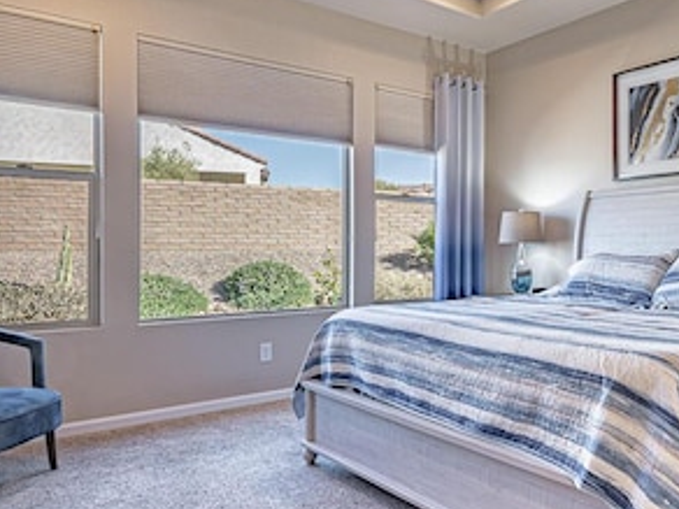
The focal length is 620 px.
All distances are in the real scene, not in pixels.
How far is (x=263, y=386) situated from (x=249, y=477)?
4.99 ft

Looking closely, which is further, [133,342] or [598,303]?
[133,342]

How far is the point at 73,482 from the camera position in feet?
10.8

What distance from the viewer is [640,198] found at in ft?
13.0

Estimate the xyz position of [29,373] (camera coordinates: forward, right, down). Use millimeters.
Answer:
(4053, -1684, 675)

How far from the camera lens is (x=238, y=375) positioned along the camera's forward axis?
4589 millimetres

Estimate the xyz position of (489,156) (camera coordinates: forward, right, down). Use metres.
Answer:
(5.52, 1.39, -0.89)

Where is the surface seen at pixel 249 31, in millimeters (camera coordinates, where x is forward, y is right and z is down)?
(4549, -555, -1534)

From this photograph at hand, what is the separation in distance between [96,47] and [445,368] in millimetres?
3034

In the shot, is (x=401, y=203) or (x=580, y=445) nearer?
(x=580, y=445)

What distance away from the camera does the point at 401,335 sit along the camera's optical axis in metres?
2.66

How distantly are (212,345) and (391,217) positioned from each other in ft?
5.62

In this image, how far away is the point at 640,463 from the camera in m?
1.56

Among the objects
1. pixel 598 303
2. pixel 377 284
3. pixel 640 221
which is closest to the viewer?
pixel 598 303

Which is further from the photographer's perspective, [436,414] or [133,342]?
[133,342]

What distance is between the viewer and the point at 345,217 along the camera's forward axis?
16.4 ft

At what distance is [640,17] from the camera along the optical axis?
407cm

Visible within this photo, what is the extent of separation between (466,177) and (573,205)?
100cm

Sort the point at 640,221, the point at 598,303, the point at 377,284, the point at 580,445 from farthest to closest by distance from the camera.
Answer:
1. the point at 377,284
2. the point at 640,221
3. the point at 598,303
4. the point at 580,445

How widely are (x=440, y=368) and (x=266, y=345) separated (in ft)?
8.14

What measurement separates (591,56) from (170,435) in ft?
12.7

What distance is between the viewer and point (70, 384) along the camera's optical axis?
4.08 meters

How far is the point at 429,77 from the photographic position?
523 centimetres
